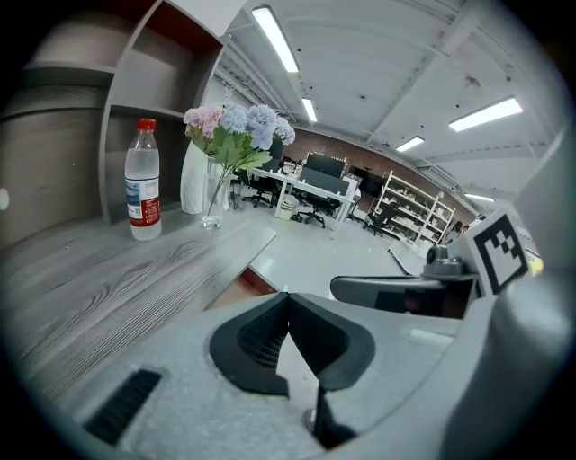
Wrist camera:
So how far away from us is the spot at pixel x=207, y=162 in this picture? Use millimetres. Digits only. 319
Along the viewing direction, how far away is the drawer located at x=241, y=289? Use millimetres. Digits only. 350
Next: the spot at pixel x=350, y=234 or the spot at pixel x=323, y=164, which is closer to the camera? spot at pixel x=323, y=164
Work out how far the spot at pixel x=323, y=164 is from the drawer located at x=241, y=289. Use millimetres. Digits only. 2212
